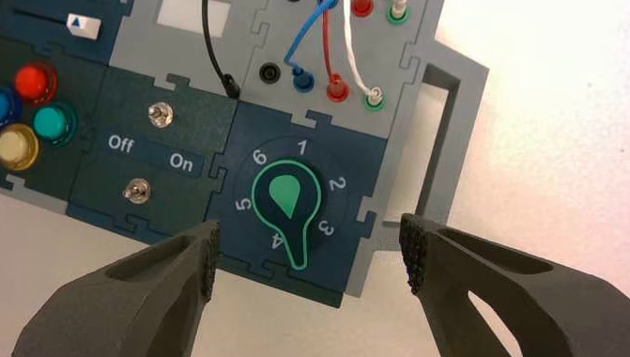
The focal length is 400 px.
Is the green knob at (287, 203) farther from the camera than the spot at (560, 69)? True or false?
False
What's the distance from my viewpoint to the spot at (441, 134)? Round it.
26 cm
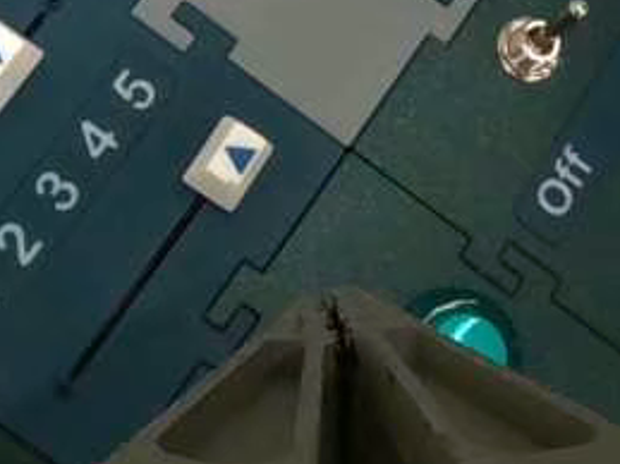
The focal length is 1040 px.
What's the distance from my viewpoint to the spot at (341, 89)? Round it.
26 cm
